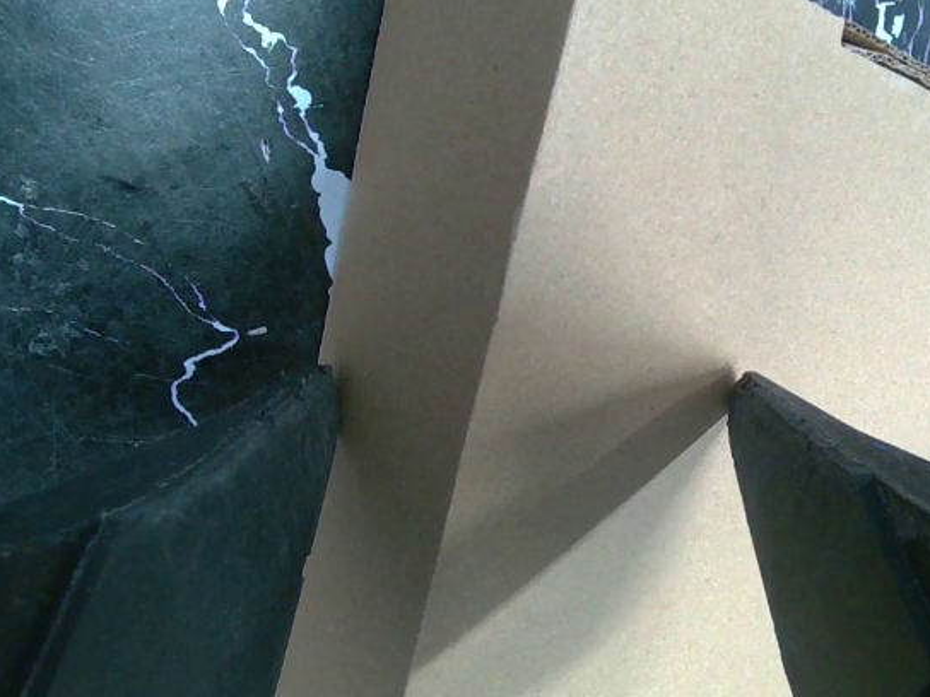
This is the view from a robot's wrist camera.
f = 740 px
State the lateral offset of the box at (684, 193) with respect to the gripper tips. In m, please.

0.025 m right

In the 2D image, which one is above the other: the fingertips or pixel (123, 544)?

the fingertips

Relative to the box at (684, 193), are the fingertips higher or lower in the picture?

lower

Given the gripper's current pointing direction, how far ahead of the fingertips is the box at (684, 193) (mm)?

6 mm

